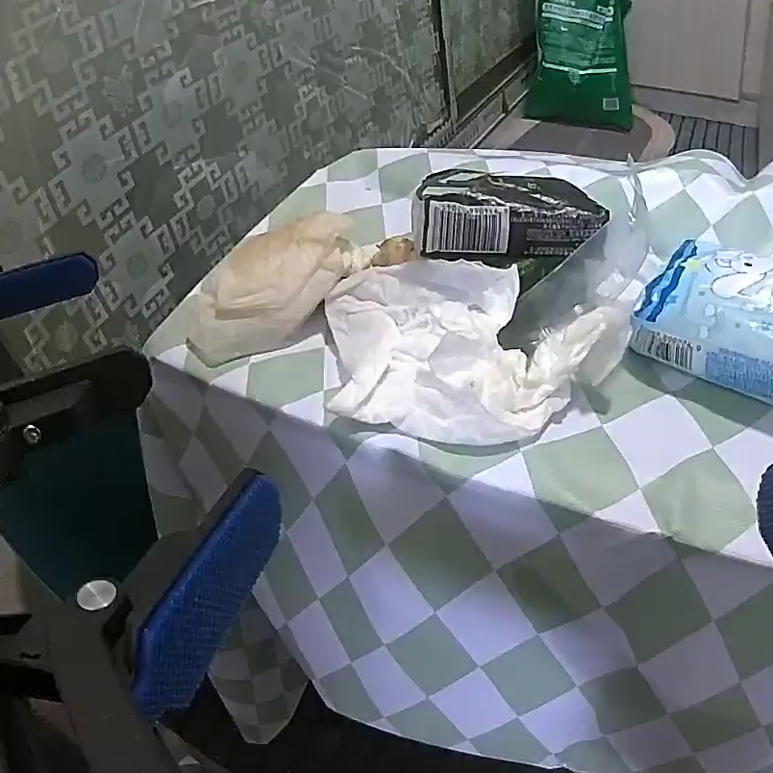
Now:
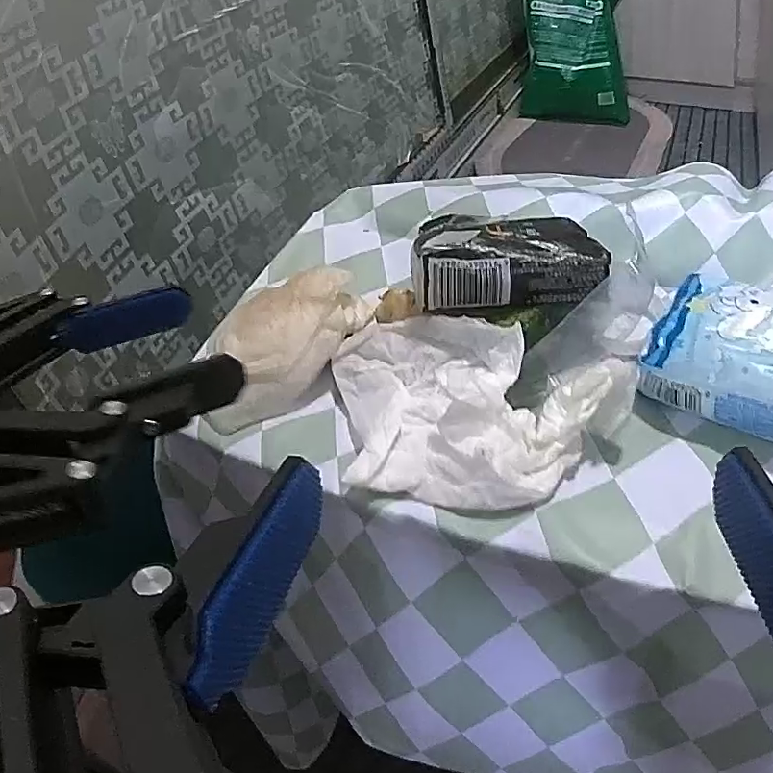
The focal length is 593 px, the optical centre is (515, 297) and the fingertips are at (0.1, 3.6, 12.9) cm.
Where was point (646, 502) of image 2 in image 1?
[634, 450]
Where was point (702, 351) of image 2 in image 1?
[695, 306]
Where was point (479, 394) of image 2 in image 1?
[472, 328]
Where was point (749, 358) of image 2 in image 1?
[742, 314]
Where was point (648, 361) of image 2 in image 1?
[641, 315]
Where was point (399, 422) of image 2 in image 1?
[388, 358]
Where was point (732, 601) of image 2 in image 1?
[717, 550]
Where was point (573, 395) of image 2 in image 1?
[565, 340]
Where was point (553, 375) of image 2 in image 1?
[545, 326]
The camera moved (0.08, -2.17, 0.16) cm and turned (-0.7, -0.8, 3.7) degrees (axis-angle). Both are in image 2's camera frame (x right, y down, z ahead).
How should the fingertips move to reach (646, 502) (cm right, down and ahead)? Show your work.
Match in image 1: (634, 450)
Lens distortion: too large to triangulate
Depth by eye: about 17.1 cm
Right of the camera: about 4.0 cm
Down from the camera: about 6.3 cm
Offset = (right, down, depth) - fingertips = (4.0, 6.3, 17.1) - (0.1, 3.6, 12.9) = (3.9, 2.7, 4.2) cm
Between the fingers? no
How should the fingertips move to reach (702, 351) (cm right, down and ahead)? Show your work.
Match in image 1: (695, 306)
Lens distortion: small
Corrected for the turn = (695, 306) rotated by (0.7, 0.8, -3.7) degrees = (704, 287)
Shift in y = 287 - 351 = -64 px
Pixels from centre = 287 - 297 = -10 px
Depth = (focal length * move down - pixels from centre * move ahead) / shift = (593 * (-2.17) - (-10) * 0.16) / (-64) = (-1286.81 - (-1.6)) / (-64) = -1285.21 / (-64) = 20.1 cm
Right of the camera: about 6.6 cm
Down from the camera: about 1.9 cm
Offset = (right, down, depth) - fingertips = (6.6, 1.9, 20.1) - (0.1, 3.6, 12.9) = (6.5, -1.7, 7.2) cm
Between the fingers? no
